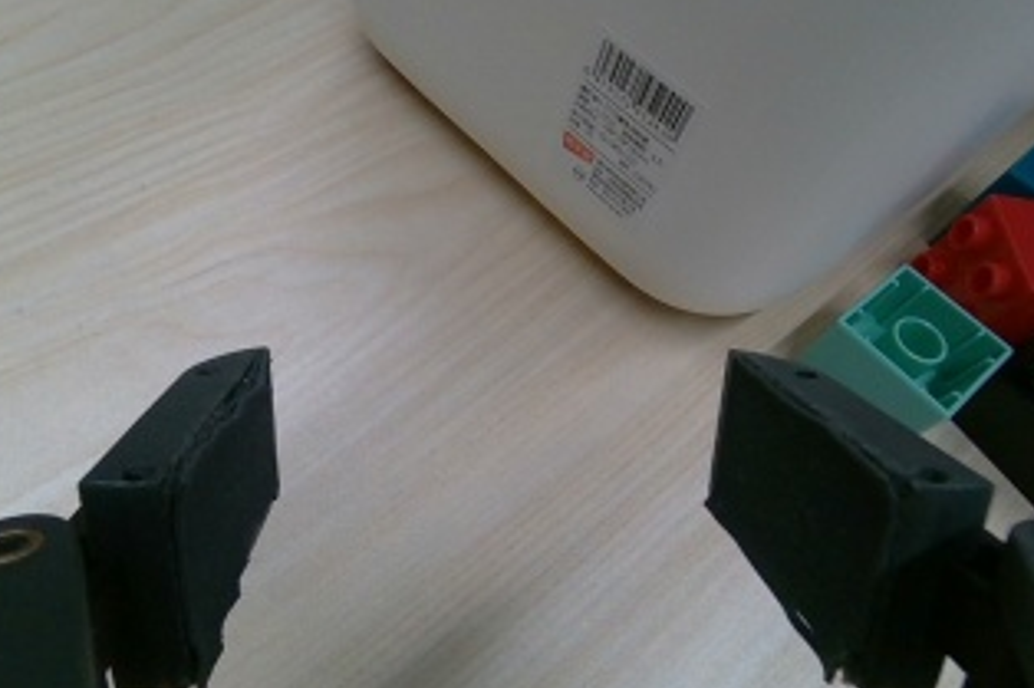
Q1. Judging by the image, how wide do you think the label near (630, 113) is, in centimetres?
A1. 3cm

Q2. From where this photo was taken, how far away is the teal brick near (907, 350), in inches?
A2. 7in

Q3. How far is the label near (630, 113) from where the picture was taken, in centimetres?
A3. 15cm

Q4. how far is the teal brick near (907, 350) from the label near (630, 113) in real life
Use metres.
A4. 0.09m

